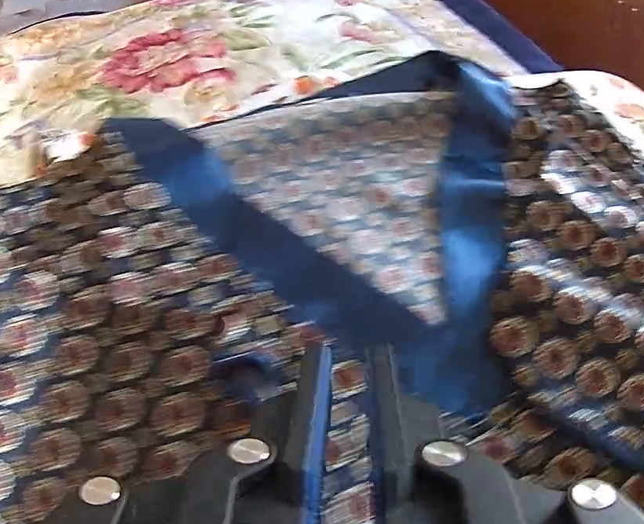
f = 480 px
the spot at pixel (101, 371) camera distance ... 6.9 inches
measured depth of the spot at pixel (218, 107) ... 29.2 inches
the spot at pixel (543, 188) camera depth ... 9.5 inches
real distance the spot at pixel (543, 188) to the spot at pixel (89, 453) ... 9.8 inches
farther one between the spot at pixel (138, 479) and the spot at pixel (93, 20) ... the spot at pixel (93, 20)
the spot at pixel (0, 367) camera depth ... 6.4 inches
